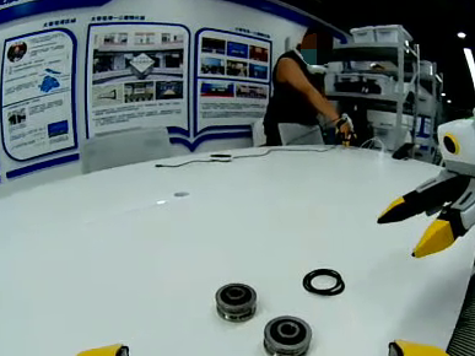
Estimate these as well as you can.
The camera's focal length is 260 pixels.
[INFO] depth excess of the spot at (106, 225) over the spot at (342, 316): 0.24 m.
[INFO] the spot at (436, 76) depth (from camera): 2.62 m.
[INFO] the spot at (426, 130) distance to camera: 3.64 m.
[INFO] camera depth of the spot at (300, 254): 0.35 m.
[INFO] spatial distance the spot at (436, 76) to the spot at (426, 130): 1.32 m.
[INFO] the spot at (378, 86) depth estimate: 2.20 m.
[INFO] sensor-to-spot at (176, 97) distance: 2.31 m.
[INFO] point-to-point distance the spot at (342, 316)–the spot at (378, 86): 2.59 m.
